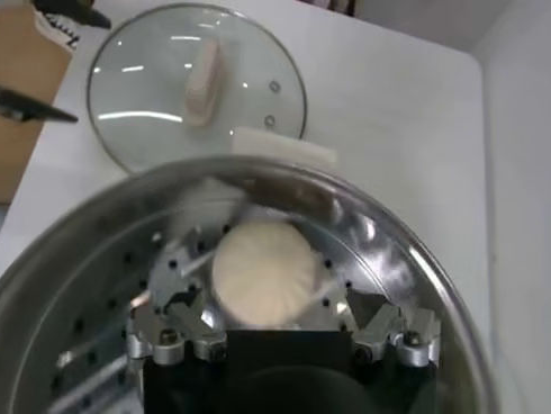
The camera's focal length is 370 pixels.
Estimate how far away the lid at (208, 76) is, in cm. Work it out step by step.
Physical size ≈ 27.7 cm
Edges: (88, 100), (292, 61)
Size in the image = √((292 − 88)² + (100 − 61)²) = 208 px
Distance from the camera = focal length × physical size ÷ size in the image = 370 × 27.7 ÷ 208 = 49.3 cm
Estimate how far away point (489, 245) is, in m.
0.50
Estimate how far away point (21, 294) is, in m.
0.20
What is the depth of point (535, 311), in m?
0.42
